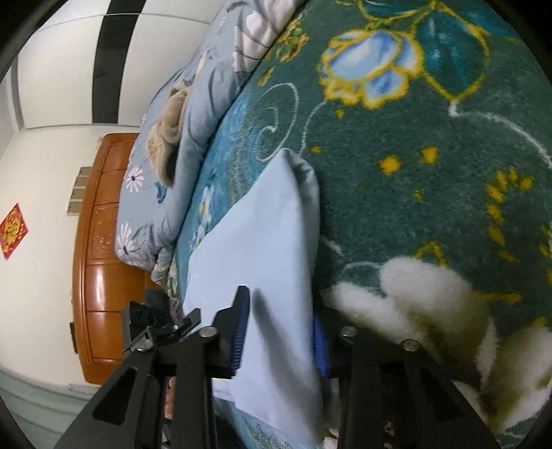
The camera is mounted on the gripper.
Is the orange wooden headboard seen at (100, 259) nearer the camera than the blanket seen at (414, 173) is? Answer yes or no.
no
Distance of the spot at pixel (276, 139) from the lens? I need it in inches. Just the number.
6.5
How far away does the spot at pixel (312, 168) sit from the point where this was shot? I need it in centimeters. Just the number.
12.4
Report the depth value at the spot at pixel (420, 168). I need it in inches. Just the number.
2.7
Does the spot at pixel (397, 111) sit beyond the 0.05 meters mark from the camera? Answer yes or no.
yes
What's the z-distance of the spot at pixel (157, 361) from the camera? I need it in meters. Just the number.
0.063
